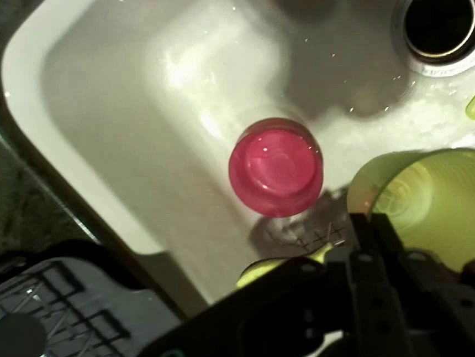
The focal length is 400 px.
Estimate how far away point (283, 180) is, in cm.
55.1
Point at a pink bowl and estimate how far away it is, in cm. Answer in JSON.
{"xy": [279, 166], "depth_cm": 54.4}
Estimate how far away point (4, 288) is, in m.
0.372
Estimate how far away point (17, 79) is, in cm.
34.3
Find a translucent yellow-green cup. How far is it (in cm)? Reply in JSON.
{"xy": [465, 216], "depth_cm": 22.3}
